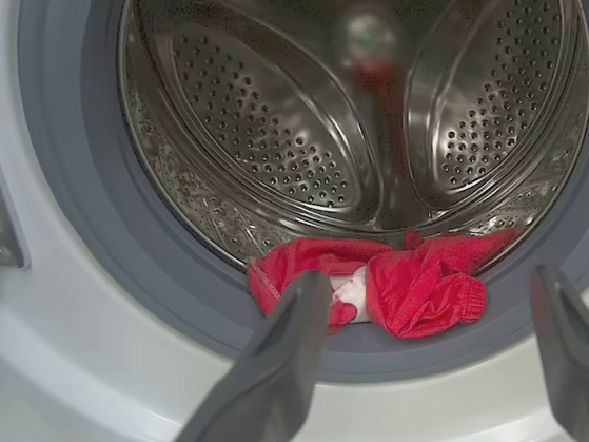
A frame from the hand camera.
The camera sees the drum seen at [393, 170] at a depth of 66.1 centimetres.
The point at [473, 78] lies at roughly 57.2 centimetres from the camera.
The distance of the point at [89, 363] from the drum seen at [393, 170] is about 42.2 centimetres.
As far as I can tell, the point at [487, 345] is 32.2 centimetres from the camera.
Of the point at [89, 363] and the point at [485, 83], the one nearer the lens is the point at [89, 363].
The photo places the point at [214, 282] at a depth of 36.9 centimetres.
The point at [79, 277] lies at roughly 33.6 centimetres from the camera.
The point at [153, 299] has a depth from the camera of 33.6 centimetres.
